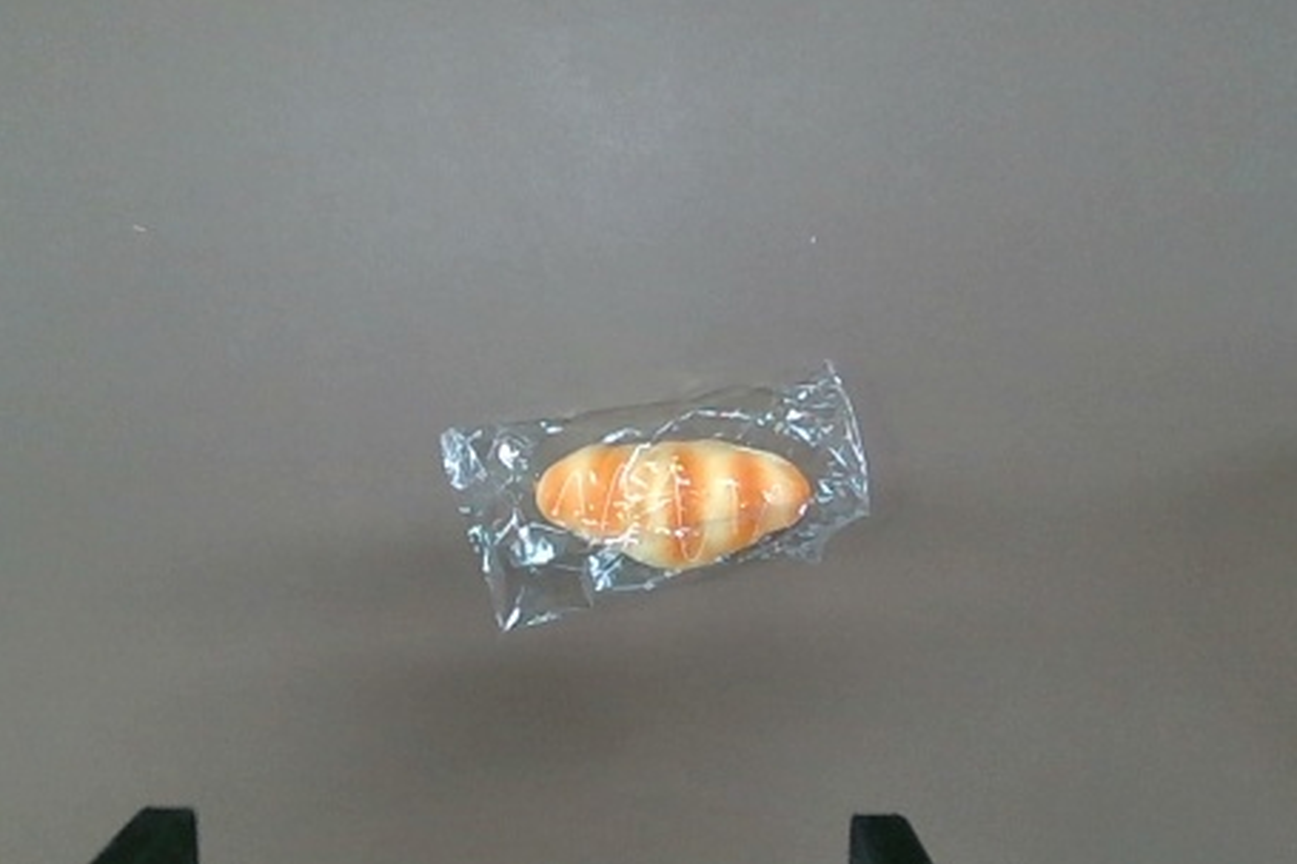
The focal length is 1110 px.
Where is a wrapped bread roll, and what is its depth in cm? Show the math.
Location: (665, 497)
Edges: (544, 514), (811, 498)
Apparent size = √((811 - 544)² + (514 - 498)²) = 267 px
Physical size ≈ 13.2 cm
Distance = focal length × physical size / apparent size = 1110 × 13.2 / 267 = 54.9 cm
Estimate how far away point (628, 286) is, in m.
0.546
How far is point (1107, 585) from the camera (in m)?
0.567
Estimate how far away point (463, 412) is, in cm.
55.4
